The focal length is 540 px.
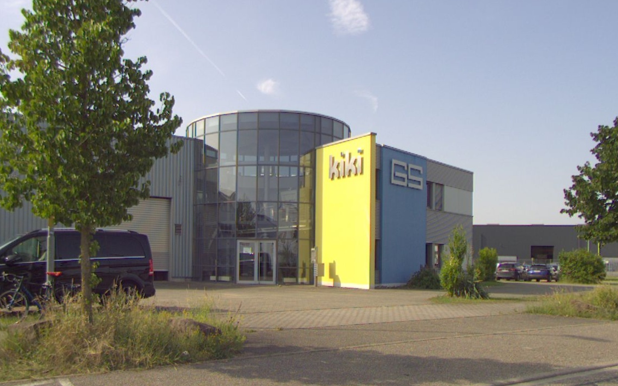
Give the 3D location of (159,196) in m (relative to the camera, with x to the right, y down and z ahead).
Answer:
(-8.30, 0.16, 29.24)

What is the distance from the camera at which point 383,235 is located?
27.5m

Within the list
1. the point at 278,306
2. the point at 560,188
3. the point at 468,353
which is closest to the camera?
the point at 468,353

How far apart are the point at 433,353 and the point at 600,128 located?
1150 centimetres

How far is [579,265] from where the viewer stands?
154 ft

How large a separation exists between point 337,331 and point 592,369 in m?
3.87

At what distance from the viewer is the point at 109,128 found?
6556 mm

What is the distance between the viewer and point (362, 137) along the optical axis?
2638 centimetres

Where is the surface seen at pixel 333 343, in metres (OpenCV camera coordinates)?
(0.38, 2.33, 8.58)

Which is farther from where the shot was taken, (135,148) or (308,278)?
(308,278)

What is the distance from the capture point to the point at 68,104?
665 centimetres

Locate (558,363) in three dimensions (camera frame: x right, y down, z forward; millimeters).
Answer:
(3479, 2319, 7902)

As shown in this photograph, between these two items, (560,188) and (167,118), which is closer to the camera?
(167,118)

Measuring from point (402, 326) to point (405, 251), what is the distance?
18745 mm

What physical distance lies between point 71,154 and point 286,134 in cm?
2706

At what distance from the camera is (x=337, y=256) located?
2714 cm

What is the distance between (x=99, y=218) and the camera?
676cm

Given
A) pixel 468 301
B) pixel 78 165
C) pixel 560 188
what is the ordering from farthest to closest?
1. pixel 560 188
2. pixel 468 301
3. pixel 78 165

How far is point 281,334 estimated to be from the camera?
9.14 meters

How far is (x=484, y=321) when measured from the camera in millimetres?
11859

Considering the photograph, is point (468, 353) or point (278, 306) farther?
point (278, 306)

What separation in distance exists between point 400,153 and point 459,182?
7652 millimetres

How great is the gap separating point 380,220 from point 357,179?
8.20 ft
